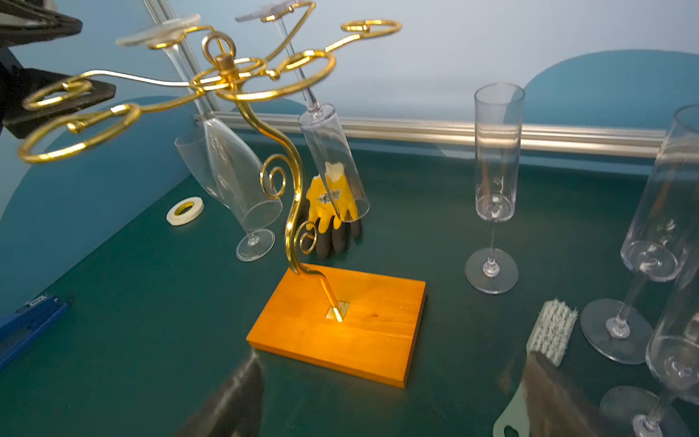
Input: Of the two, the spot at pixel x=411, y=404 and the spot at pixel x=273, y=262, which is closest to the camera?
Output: the spot at pixel x=411, y=404
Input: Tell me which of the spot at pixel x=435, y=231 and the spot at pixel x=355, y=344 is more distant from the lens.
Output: the spot at pixel x=435, y=231
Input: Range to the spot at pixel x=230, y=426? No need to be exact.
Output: around 3 in
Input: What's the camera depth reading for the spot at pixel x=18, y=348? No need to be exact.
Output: around 23 in
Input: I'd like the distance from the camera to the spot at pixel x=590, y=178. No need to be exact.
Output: around 20 in
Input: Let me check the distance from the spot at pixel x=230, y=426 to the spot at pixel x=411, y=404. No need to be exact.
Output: around 13 in
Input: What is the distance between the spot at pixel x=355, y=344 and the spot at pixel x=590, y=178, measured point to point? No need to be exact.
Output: around 18 in
